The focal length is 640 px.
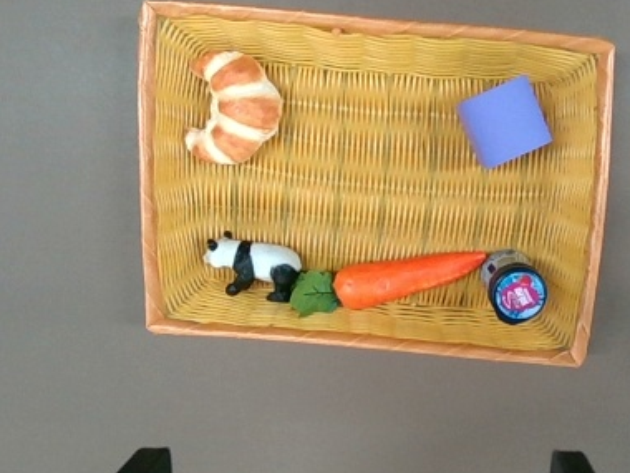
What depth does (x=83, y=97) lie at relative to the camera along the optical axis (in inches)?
25.12

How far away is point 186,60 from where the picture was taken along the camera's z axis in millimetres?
598

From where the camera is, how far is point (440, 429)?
2.100 feet

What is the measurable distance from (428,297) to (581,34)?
28.4 cm

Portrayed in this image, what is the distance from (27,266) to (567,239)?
1.713 feet

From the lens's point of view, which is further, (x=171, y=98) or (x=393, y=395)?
(x=393, y=395)

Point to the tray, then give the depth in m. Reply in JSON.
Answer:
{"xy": [360, 25], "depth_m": 0.535}

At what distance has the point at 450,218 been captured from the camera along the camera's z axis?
0.603m

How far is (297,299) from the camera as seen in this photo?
594 millimetres

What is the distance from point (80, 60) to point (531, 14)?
1.381 feet

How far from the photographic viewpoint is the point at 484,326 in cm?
58.7

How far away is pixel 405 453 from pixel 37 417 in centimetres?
37.9

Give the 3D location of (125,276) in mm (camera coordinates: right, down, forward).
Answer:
(-184, 39, 660)

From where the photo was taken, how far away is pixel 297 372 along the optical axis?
651mm

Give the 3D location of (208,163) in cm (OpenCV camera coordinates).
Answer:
(-9.8, -6.8, 62.3)

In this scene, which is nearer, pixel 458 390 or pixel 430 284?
pixel 430 284

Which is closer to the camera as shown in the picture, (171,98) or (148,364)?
(171,98)

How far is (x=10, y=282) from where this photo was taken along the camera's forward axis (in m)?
0.676
